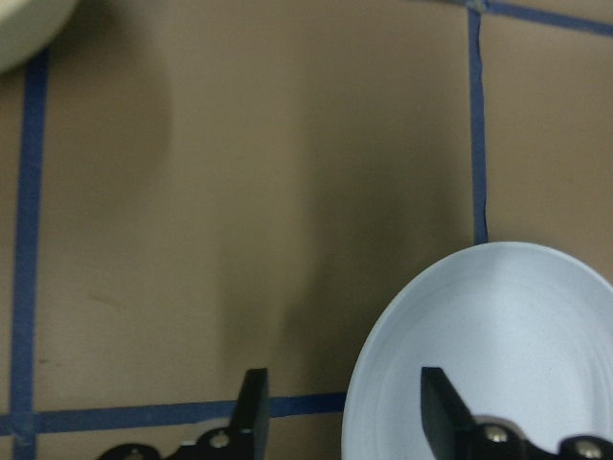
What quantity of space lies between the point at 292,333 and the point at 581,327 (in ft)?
0.589

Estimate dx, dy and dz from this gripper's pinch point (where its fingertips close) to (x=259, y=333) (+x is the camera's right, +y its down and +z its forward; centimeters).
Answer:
(-3.9, -0.5, 7.2)

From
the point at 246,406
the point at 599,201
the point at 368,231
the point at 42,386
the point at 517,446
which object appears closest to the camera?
the point at 517,446

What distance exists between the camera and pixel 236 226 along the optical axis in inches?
9.24

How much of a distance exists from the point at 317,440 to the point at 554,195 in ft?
0.691

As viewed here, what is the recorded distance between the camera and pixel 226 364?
0.227m

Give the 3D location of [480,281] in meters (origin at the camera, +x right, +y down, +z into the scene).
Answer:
(0.099, 0.029, 0.257)

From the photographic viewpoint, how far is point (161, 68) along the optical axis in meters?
0.233

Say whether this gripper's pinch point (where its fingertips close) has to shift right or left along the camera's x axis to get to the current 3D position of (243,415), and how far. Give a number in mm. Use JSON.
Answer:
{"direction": "left", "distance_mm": 31}

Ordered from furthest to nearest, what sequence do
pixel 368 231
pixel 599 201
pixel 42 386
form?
pixel 599 201 → pixel 368 231 → pixel 42 386

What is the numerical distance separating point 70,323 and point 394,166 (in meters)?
0.190

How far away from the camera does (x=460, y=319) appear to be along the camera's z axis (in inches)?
10.20

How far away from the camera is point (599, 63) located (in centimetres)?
30.7

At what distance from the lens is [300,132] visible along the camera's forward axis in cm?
24.9

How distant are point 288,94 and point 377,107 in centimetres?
5.4

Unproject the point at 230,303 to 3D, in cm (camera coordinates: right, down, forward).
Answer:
(-4.1, 3.7, 23.0)

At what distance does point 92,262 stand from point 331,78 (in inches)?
6.40

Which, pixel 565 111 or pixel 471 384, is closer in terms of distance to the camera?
pixel 471 384

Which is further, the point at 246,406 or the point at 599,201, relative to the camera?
the point at 599,201

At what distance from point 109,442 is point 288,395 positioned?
0.088 m

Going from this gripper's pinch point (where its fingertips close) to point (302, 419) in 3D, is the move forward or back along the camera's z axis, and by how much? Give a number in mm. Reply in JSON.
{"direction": "forward", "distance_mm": 72}

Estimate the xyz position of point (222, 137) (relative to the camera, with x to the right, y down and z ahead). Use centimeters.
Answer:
(-4.6, -5.0, 23.8)

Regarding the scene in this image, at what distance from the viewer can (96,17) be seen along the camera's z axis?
22.6cm

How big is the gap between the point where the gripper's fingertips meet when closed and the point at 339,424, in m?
0.088

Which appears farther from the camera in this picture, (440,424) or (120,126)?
(120,126)

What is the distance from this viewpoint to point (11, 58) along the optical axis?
0.174m

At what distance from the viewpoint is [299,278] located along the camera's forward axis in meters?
0.240
